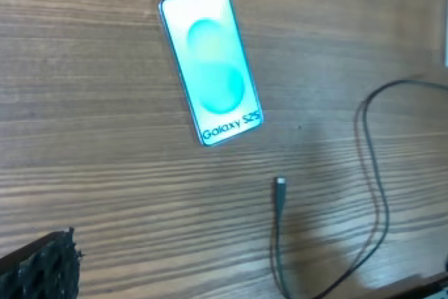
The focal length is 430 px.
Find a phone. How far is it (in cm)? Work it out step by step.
Position in the image: (197, 12)
Edges: (179, 73), (245, 55)
Apparent size = √((245 − 179)² + (73 − 55)²) = 68 px
Real size ≈ 6.9 cm
Depth = focal length × real size ÷ apparent size = 430 × 6.9 ÷ 68 = 43.6 cm
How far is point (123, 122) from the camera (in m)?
0.377
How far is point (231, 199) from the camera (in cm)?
43.9
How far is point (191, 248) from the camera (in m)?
0.420
